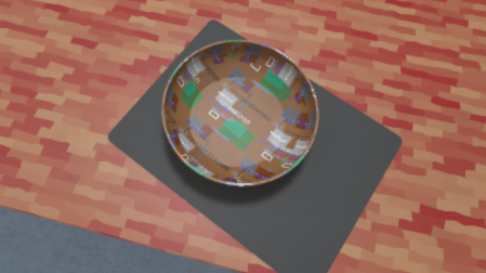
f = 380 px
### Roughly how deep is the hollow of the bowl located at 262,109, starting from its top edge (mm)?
48 mm

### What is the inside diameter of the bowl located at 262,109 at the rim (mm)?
195 mm

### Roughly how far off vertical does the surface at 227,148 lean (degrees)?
90 deg

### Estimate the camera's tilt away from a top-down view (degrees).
19 deg

